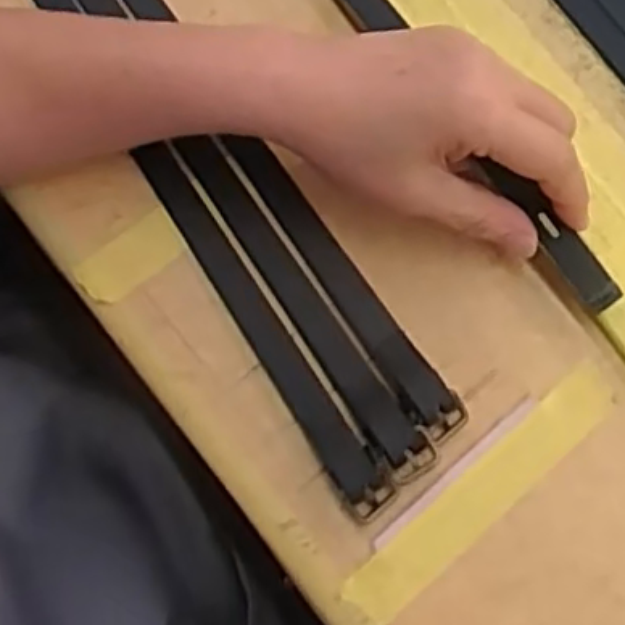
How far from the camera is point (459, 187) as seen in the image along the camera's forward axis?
379mm

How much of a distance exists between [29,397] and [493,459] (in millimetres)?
201

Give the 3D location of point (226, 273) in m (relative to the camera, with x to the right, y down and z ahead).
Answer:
(-0.036, -0.018, 0.426)

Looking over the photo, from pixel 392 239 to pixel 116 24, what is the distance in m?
0.15

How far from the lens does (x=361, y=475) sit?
394 millimetres

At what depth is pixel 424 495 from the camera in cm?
40.4

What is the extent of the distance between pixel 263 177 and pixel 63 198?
88mm

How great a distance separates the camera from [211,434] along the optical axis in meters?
0.41

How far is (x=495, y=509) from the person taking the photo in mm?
402

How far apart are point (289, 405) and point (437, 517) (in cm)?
7.8

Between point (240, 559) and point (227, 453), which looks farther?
point (240, 559)

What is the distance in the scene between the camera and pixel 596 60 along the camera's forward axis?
43.2 centimetres

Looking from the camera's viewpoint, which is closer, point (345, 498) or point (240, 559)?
point (345, 498)

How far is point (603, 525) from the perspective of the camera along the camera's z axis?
398 millimetres

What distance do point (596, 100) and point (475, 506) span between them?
0.19 metres

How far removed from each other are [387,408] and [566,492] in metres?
0.09

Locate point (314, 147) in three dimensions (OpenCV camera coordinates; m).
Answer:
(0.001, -0.066, 0.379)

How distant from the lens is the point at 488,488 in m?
0.40

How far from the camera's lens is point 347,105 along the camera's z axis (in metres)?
0.36

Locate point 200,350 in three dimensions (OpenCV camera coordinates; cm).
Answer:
(-4.6, 1.5, 41.9)
